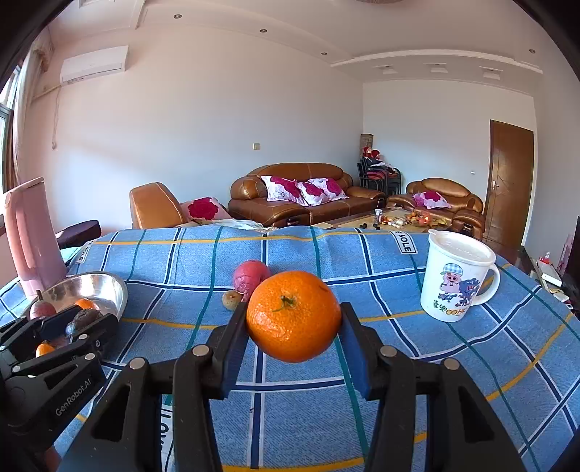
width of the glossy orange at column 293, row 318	44 millimetres
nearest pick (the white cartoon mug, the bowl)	the white cartoon mug
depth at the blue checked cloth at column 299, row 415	140 millimetres
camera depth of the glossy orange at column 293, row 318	92 millimetres
